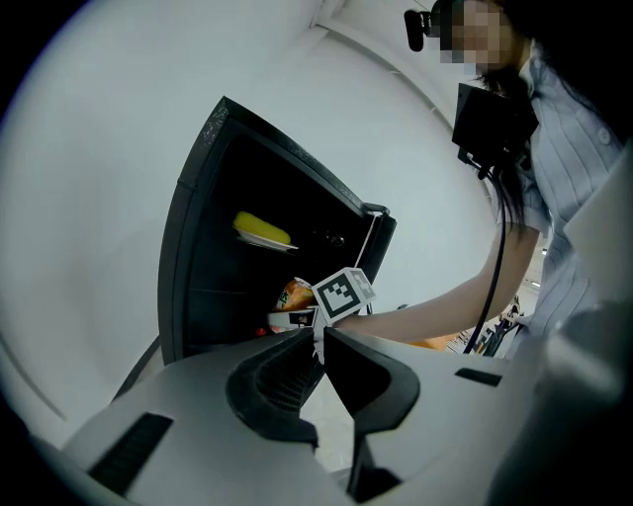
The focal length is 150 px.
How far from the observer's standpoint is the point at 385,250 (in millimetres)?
352

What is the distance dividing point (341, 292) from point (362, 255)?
163 millimetres

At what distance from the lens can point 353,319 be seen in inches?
8.81

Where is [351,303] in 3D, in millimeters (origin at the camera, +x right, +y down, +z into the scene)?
(50, 74, 207)

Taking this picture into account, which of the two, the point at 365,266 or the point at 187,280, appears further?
the point at 365,266

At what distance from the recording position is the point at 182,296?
14.8 cm

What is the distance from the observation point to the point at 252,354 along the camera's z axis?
0.063 m

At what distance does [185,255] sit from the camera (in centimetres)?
13.9

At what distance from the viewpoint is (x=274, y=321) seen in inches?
10.47

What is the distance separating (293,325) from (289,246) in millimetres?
202

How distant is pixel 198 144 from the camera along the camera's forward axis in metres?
0.110

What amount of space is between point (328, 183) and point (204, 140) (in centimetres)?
19.2

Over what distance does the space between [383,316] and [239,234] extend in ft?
1.098

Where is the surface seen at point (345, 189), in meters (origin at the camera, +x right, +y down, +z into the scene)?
(0.056, -0.125, 0.278)

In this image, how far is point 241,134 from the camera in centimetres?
13.5

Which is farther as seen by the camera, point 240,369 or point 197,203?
point 197,203

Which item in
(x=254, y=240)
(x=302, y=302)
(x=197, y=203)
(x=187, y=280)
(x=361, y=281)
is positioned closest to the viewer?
(x=197, y=203)
